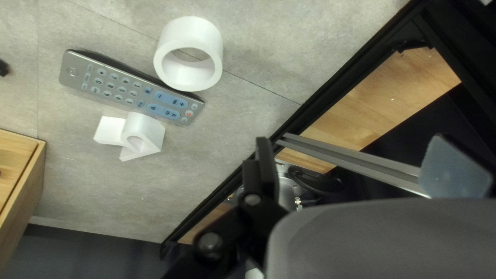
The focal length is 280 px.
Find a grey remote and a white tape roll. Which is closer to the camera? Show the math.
Grey remote: at (124, 92), depth ≈ 31.3 cm
White tape roll: at (189, 35), depth ≈ 25.0 cm
Compare the depths: 25.0 < 31.3
Answer: white tape roll
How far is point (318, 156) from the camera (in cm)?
31.8
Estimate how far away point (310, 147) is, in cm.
33.1
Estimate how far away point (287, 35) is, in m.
0.29
